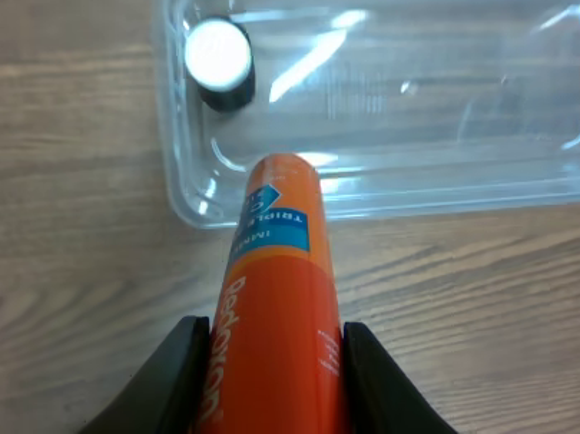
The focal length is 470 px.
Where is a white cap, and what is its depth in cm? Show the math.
Position in the image: (219, 59)
Endpoints: (218, 19), (218, 90)
Span in pixels = 90 - 19 = 71 px
Actual span: about 3.1 cm
Distance = focal length * actual span / span in pixels = 470 * 3.1 / 71 = 20.5 cm
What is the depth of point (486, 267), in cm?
35.7
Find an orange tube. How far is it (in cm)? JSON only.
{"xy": [272, 248], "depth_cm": 10.7}
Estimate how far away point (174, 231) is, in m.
0.332
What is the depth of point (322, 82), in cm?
32.7
